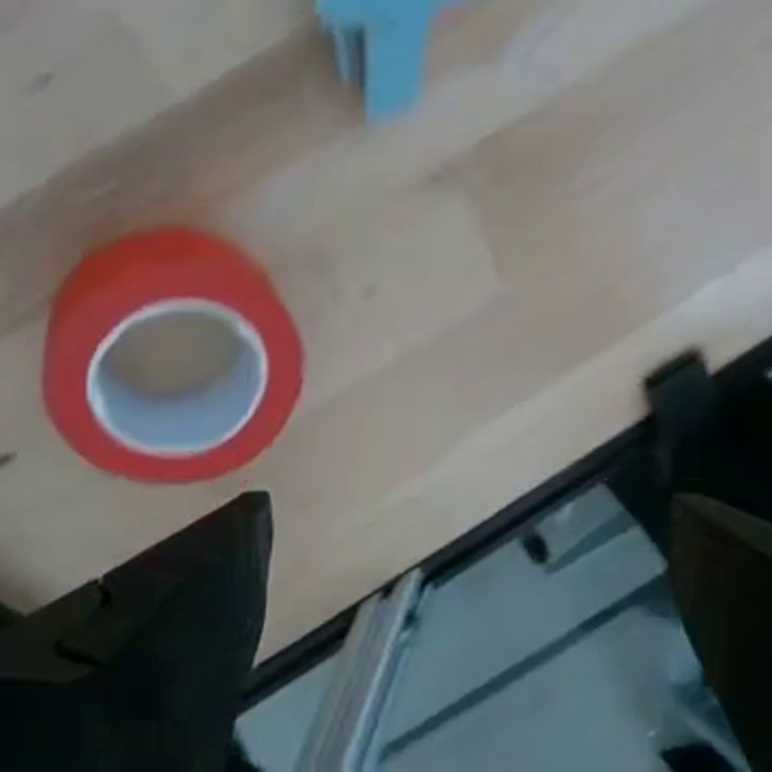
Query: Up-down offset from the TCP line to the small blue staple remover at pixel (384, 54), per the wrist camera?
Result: 7.3 centimetres up
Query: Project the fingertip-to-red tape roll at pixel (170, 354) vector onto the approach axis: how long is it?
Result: 8.6 centimetres
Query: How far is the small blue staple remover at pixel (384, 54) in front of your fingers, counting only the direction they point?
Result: 7.0 centimetres
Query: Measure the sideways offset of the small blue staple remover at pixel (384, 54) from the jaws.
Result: 1.4 centimetres to the left
